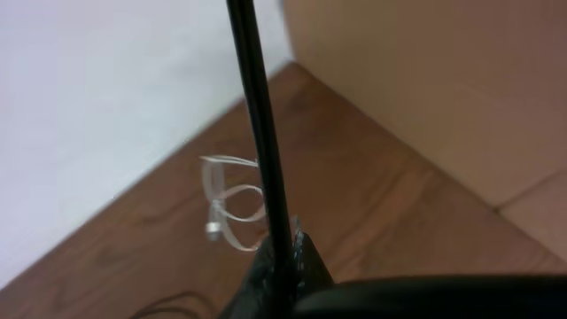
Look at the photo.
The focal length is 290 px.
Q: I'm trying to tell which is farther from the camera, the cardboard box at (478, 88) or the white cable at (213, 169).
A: white cable
